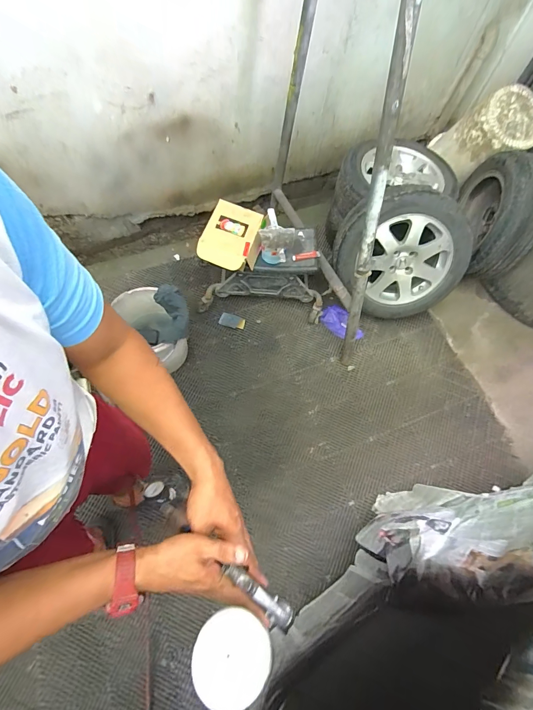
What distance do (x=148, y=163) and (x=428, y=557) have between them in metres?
1.85

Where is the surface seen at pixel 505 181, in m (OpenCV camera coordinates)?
(1.059, -0.773, 1.525)

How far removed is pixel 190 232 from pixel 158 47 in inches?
35.70

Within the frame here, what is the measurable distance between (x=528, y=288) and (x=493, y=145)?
71.4cm

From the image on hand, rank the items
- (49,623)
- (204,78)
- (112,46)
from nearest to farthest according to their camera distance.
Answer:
(49,623) → (112,46) → (204,78)

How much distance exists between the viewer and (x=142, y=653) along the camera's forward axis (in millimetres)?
1157

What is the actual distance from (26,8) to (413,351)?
1.94m

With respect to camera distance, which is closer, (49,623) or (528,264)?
(49,623)

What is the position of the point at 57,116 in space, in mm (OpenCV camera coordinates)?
(-788, -902, 1297)

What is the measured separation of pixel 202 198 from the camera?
189.1 centimetres

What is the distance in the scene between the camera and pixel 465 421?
1571mm

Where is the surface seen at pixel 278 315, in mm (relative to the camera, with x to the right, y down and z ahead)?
(58, -198, 1720)

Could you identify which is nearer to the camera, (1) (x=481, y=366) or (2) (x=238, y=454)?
(2) (x=238, y=454)

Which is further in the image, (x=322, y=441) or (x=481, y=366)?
(x=481, y=366)

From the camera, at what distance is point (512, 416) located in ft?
5.21

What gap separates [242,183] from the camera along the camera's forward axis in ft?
6.28

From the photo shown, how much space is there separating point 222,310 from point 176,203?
68.2cm

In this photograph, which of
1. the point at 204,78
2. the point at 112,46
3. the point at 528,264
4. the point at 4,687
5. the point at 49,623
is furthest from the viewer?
the point at 528,264

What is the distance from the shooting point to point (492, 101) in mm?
1541

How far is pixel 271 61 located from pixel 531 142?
129.8 cm

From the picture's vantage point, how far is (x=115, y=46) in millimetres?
1228

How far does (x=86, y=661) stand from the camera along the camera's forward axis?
1.14 meters

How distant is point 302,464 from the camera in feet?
4.78
